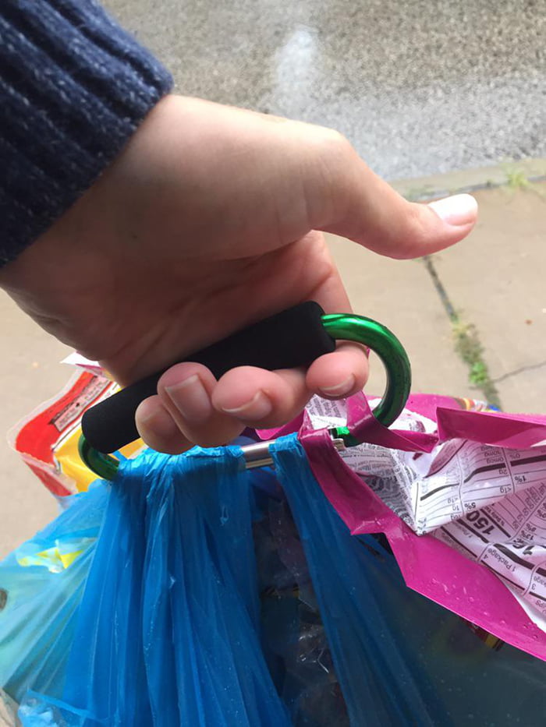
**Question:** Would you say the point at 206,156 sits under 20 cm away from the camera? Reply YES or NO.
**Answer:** NO

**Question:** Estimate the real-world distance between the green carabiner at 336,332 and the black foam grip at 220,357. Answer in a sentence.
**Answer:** Going straight from the green carabiner at 336,332 to the black foam grip at 220,357 covers 4.5 cm.

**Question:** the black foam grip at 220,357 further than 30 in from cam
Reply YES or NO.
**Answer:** NO

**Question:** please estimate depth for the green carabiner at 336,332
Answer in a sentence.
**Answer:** From the viewpoint of this photo, the green carabiner at 336,332 is 36.3 cm away.

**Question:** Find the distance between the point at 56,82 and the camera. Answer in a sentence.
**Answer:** In this image, the depth of the point at 56,82 is roughly 33.4 cm.

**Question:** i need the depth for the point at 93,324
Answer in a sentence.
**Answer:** Along the camera's viewing axis, the point at 93,324 is 42.0 cm out.

